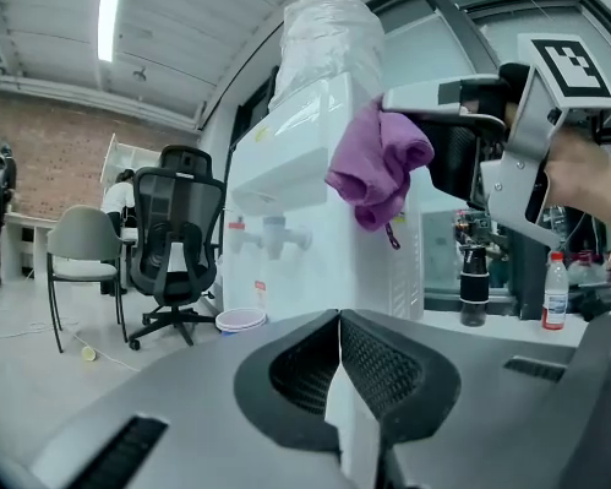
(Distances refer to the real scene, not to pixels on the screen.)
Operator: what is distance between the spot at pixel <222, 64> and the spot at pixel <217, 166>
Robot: 135.0 centimeters
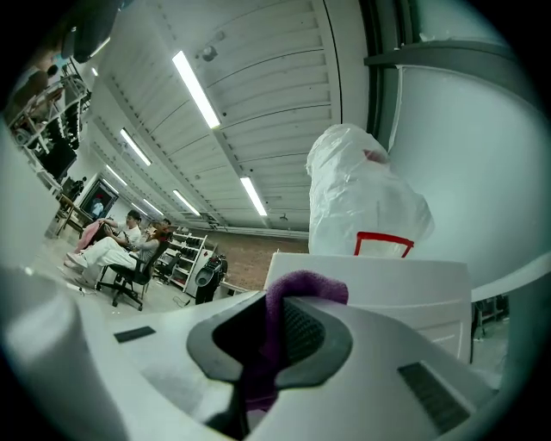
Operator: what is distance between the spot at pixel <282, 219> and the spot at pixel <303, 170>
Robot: 129.8 centimeters
